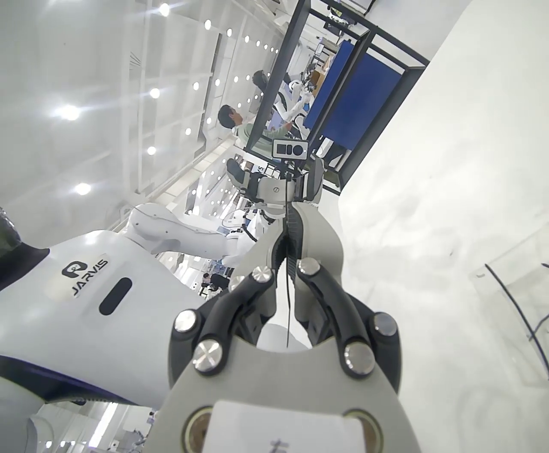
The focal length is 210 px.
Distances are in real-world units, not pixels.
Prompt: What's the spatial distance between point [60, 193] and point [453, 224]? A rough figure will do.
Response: 4964 millimeters.

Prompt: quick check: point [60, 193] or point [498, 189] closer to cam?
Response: Point [498, 189].

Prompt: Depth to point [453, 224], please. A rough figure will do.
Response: 258 millimeters.

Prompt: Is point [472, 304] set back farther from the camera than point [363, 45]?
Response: Nope.

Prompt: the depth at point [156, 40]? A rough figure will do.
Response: 3551 millimeters.

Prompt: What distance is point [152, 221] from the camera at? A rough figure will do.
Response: 523 millimeters.

